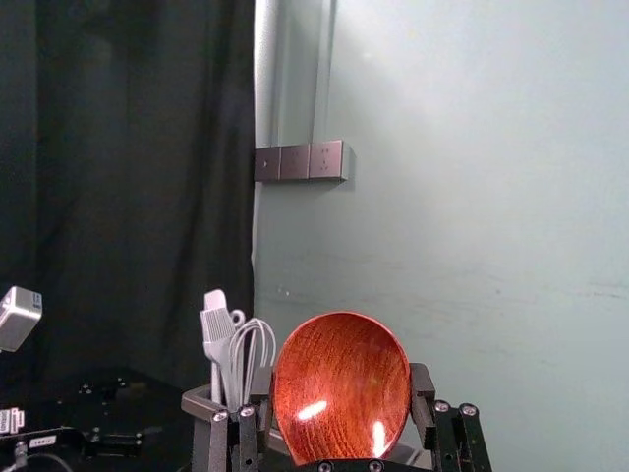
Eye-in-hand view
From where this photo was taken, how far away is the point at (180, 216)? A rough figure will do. 35 inches
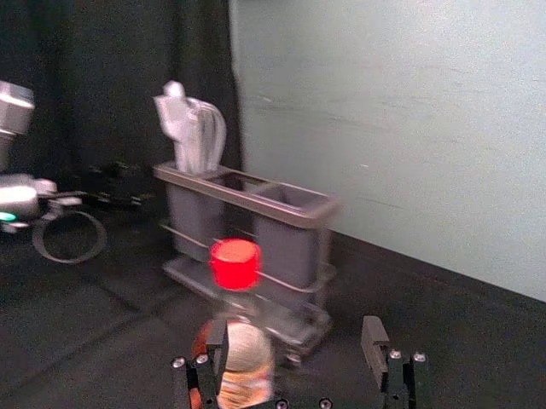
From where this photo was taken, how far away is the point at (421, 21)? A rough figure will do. 27 inches
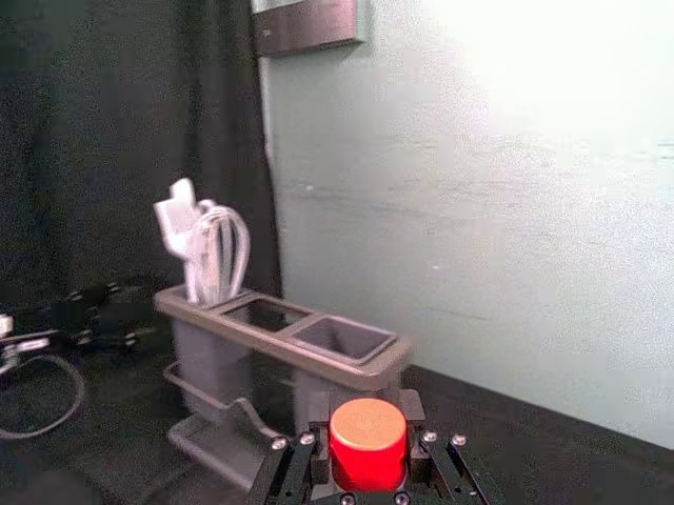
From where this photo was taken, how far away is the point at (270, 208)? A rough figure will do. 40 inches
